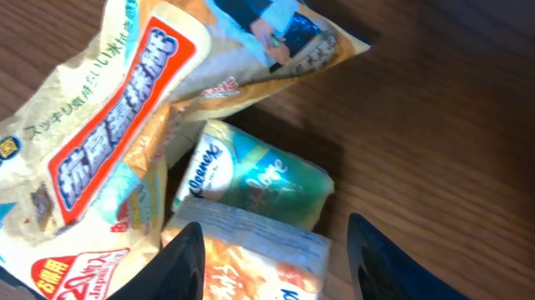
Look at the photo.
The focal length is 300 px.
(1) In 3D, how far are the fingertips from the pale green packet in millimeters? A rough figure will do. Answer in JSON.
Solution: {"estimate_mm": 61}
